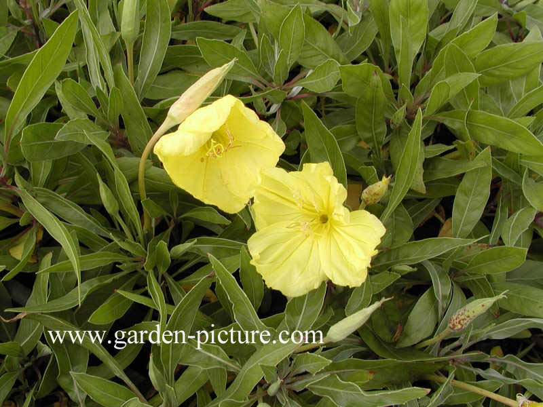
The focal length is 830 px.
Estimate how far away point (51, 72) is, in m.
0.46
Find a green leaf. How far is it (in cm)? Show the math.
Location: (39, 76)
Edges: (4, 138), (76, 12)
Size in the image = sqrt((76 - 4)**2 + (138 - 12)**2) = 145 px
True size ~ 8.0 cm
Depth = focal length * true size / size in the image = 830 * 8.0 / 145 = 45.8 cm
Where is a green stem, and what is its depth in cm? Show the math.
Location: (142, 168)
Edges: (143, 230), (166, 117)
Size in the image = sqrt((166 - 143)**2 + (230 - 117)**2) = 115 px
True size ~ 6.3 cm
Depth = focal length * true size / size in the image = 830 * 6.3 / 115 = 45.5 cm
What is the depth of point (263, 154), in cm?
46.3
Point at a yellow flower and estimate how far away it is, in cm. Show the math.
Location: (310, 231)
Edges: (260, 184), (363, 281)
Size in the image = sqrt((363 - 260)**2 + (281 - 184)**2) = 141 px
True size ~ 7.7 cm
Depth = focal length * true size / size in the image = 830 * 7.7 / 141 = 45.3 cm
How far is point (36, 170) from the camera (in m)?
0.48
